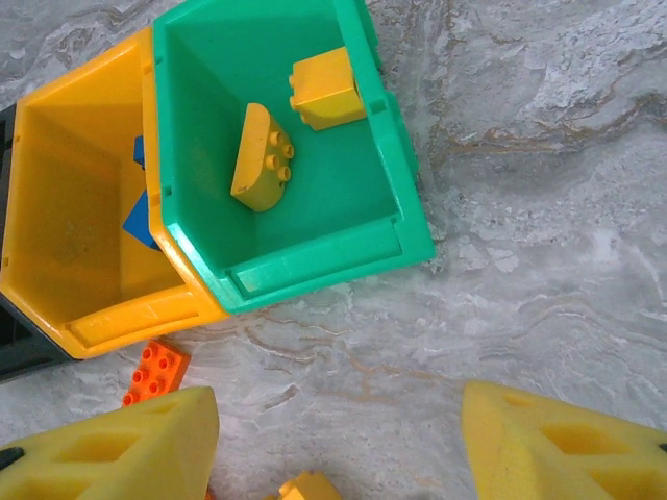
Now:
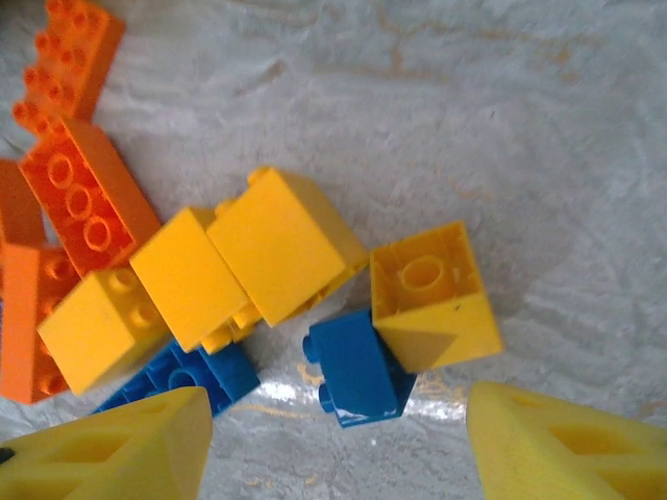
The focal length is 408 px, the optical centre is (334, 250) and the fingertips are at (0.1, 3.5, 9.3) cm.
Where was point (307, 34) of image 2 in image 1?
[309, 369]
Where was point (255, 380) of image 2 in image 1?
out of view
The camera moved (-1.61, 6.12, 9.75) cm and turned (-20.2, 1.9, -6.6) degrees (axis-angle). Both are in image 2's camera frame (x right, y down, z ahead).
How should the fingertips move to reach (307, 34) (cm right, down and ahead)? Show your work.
Match in image 1: (309, 369)
Lens distortion: small
With the camera's turn undone = (309, 369) rotated by (20.2, -1.9, 6.6) degrees = (292, 218)
Shift in y = 218 − 34 = 184 px
Pixels from centre = 218 − 250 = -32 px
Depth = (focal length × move down − pixels from centre × move ahead) ÷ shift = (408 × 6.12 − (-32) × 9.75) ÷ 184 = (2496.96 − (-312)) ÷ 184 = 2808.96 ÷ 184 = 15.3 cm
Right of the camera = (x − centre x) × depth ÷ focal length = (307 − 334) × 15.3 ÷ 408 = -1.0 cm
Down from the camera = (y − centre y) × depth ÷ focal length = (34 − 250) × 15.3 ÷ 408 = -8.1 cm
From the fingertips = (right, down, depth) − fingertips = (-1.0, -8.1, 15.3) − (0.1, 3.5, 9.3) = (-1.1, -11.6, 6.0) cm
Would the fingertips close on that exact spot? no
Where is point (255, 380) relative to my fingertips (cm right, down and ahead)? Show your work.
Match in image 1: out of view, so can't triangulate
Depth by eye ≈ 15.6 cm
Right of the camera = (x − centre x) × depth ÷ focal length = (255 − 334) × 15.6 ÷ 408 = -3.0 cm
Down from the camera = (y − centre y) × depth ÷ focal length = (380 − 250) × 15.6 ÷ 408 = 5.0 cm
From the fingertips = (right, down, depth) − fingertips = (-3.0, 5.0, 15.6) − (0.1, 3.5, 9.3) = (-3.1, 1.5, 6.3) cm
Would the fingertips close on that exact spot? no
